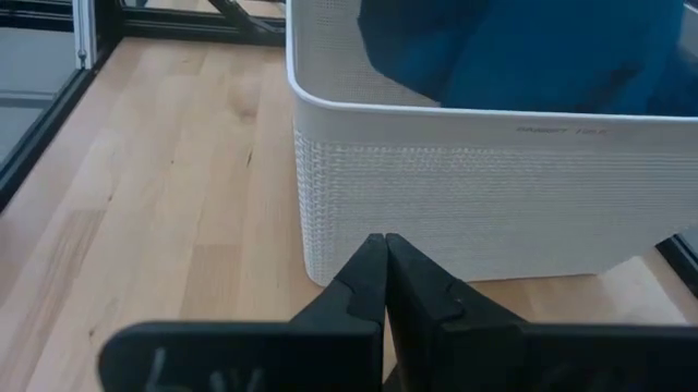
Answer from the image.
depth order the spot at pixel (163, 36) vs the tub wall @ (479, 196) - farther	spot at pixel (163, 36)
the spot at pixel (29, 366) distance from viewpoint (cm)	26.0
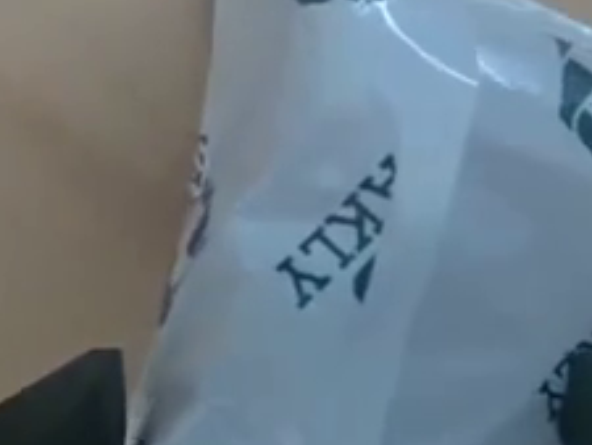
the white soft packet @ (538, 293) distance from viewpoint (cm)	9.7
